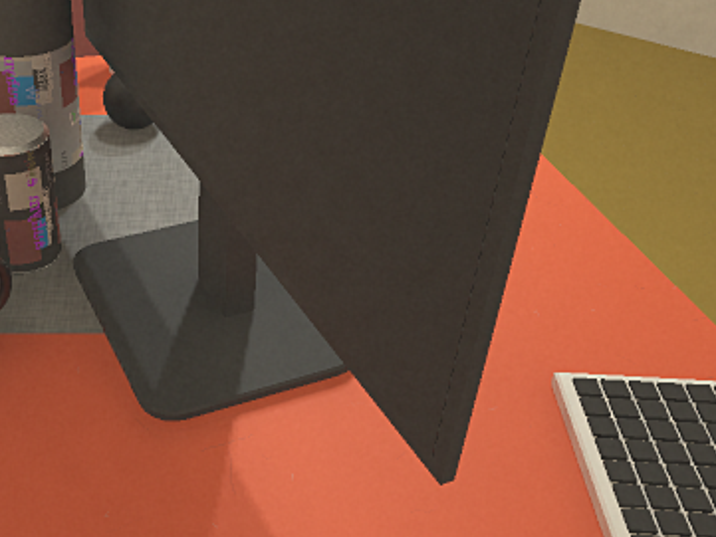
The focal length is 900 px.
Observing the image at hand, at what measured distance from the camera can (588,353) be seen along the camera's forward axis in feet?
2.391

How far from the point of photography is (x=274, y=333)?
685mm

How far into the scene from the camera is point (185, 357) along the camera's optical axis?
65.1 centimetres

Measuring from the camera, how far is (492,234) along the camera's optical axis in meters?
0.365

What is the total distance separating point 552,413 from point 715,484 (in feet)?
0.347

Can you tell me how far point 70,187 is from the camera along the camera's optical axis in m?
0.805

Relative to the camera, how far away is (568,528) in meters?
0.591

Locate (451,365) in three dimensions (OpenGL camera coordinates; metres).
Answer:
(0.039, -0.042, -0.411)

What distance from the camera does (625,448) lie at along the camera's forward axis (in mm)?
633

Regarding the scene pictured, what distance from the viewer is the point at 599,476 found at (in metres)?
0.610

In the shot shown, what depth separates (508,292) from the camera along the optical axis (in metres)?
0.781

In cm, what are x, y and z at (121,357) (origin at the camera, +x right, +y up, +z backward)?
(-17.3, -6.6, -64.3)

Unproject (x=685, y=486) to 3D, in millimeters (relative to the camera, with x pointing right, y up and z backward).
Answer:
(196, -135, -612)
